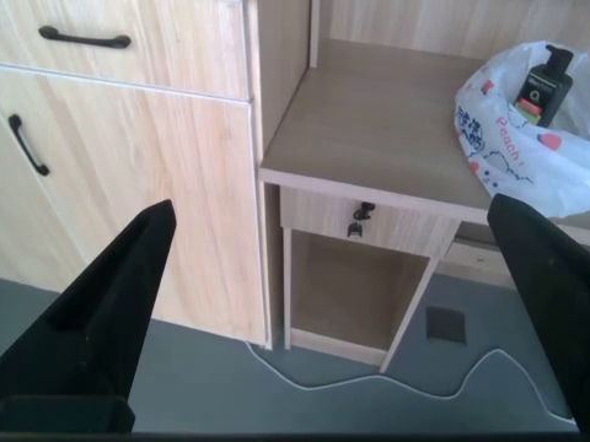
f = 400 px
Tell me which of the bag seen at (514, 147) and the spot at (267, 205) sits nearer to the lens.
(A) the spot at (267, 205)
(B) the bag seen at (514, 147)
B
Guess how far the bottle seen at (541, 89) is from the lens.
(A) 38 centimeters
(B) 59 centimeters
B
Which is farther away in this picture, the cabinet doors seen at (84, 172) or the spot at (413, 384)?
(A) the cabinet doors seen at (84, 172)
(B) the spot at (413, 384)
B
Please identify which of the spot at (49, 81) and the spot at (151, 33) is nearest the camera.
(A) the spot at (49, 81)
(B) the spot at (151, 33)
B
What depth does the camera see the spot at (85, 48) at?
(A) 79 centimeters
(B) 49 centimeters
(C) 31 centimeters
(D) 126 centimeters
B
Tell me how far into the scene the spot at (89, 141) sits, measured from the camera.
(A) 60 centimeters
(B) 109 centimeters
A
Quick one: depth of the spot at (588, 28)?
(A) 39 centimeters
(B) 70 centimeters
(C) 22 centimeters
B
